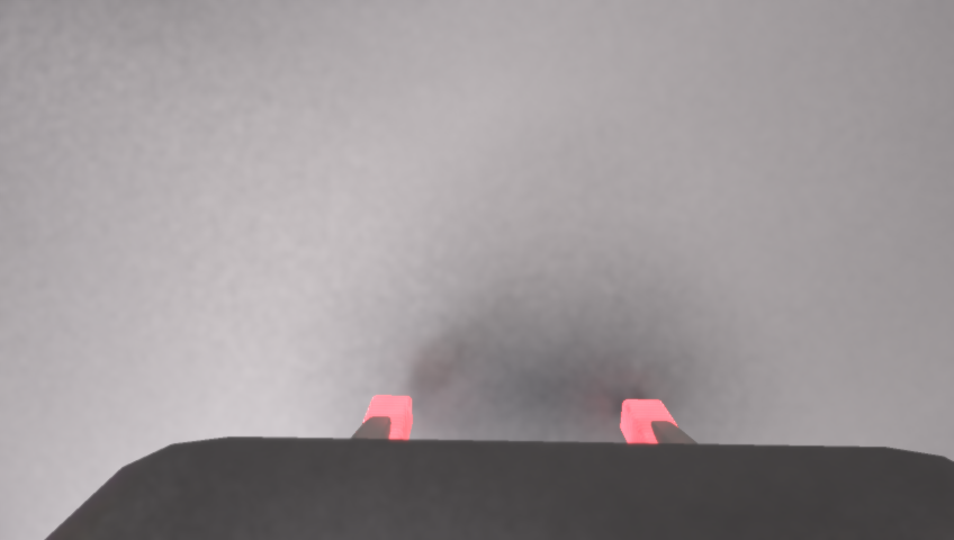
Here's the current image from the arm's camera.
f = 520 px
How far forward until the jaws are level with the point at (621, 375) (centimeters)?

approximately 0.6 centimeters

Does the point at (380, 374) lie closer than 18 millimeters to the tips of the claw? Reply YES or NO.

NO

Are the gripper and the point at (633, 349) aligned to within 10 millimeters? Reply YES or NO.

NO

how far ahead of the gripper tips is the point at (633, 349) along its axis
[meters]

approximately 0.008 meters

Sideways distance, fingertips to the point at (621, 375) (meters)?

0.026 meters to the right

